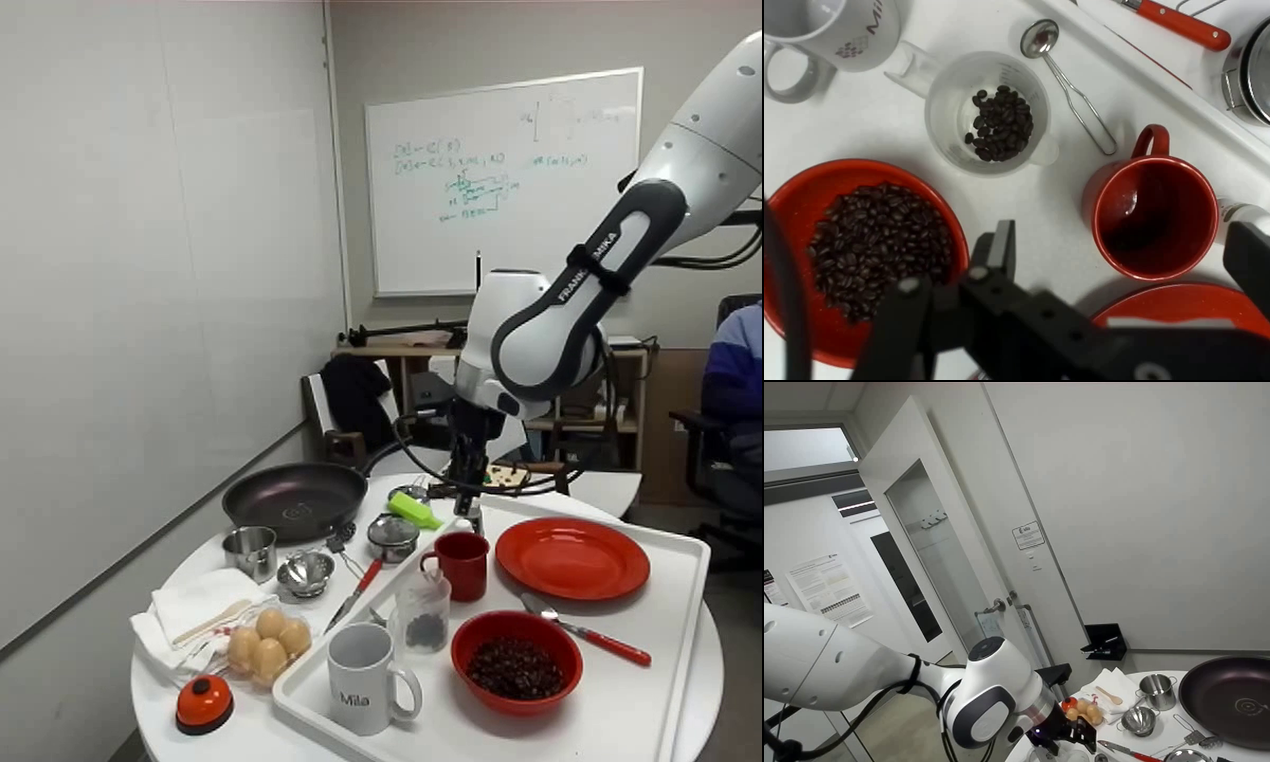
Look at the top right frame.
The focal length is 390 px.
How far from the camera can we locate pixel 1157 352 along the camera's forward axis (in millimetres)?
80

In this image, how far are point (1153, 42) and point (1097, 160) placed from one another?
113mm

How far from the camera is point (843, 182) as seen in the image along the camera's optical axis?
1.052 feet

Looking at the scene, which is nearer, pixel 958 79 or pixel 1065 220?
pixel 958 79

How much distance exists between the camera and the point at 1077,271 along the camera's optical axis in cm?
36.0

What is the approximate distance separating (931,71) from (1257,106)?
0.271 metres

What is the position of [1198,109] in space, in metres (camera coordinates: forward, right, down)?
(0.310, 0.151, -0.067)

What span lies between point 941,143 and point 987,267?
0.191 metres

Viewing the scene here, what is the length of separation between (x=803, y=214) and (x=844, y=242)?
38 millimetres

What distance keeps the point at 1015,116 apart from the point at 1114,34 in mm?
103

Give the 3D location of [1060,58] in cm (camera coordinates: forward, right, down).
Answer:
(33.3, 3.8, -11.4)

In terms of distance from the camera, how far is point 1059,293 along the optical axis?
362 mm

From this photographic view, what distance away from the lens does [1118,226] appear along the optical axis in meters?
0.345

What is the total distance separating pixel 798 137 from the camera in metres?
0.344

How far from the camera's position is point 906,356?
0.084 metres

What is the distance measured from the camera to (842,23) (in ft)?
0.821

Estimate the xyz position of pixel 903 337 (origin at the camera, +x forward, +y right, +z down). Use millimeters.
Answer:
(90, -26, 34)

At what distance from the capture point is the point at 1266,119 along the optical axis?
0.300 metres

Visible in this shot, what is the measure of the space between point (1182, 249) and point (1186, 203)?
0.118 feet
